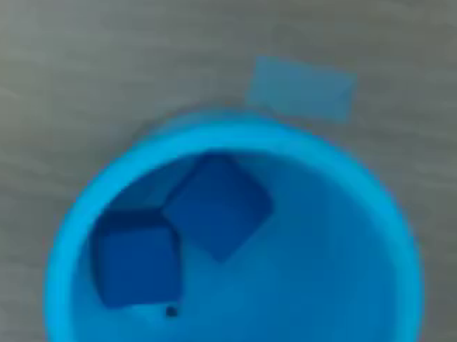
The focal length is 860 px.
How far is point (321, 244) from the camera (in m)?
0.289
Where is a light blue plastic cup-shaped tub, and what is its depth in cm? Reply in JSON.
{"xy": [288, 339], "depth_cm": 28.8}
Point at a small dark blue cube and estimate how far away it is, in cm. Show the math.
Pixel: (135, 255)
Edges: (132, 211), (139, 302)
Size in pixels = √((139 - 132)² + (302 - 211)²) = 91 px
Actual size ≈ 3.1 cm
Depth = focal length · actual size / size in pixels = 860 · 3.1 / 91 = 29.3 cm
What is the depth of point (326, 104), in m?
0.288
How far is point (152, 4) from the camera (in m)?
0.283
